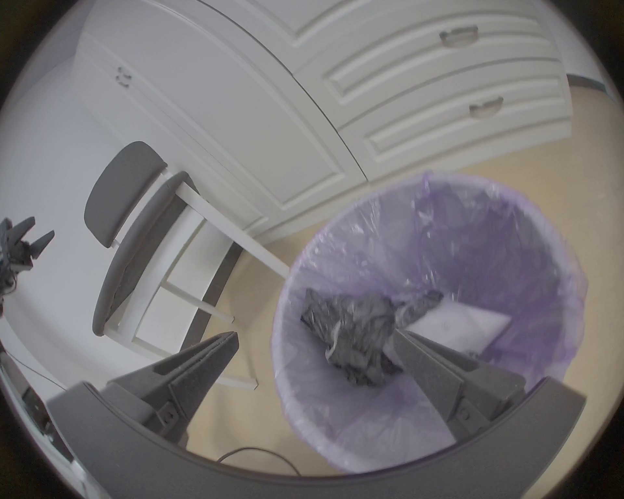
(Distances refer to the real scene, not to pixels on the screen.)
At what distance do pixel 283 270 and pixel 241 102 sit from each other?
485 millimetres

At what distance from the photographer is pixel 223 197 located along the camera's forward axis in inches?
27.55

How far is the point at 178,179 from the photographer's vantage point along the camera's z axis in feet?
0.731

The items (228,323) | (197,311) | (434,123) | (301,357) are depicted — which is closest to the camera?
(301,357)

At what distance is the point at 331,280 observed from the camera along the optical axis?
19.7cm

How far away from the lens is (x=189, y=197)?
0.812ft

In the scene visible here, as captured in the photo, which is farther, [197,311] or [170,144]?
[197,311]

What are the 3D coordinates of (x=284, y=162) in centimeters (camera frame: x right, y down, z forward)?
(-8.9, -28.4, 51.2)

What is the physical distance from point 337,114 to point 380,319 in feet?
1.522

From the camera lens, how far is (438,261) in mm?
165

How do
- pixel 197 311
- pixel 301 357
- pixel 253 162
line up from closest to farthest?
pixel 301 357, pixel 253 162, pixel 197 311

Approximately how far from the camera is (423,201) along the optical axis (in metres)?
0.145

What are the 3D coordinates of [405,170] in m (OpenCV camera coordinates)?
(0.281, -0.238, 0.439)

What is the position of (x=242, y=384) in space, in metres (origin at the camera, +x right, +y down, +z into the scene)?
(-0.193, 0.377, 0.373)

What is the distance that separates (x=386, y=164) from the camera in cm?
43.8

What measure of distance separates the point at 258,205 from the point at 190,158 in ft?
1.169

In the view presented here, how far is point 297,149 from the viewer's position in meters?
0.464

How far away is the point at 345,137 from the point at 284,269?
38.6cm

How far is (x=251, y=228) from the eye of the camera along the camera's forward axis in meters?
0.852

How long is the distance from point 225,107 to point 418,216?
22.82 inches

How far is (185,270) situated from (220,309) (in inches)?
12.57

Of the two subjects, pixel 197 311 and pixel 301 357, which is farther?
pixel 197 311

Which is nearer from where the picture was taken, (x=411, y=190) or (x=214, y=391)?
(x=411, y=190)
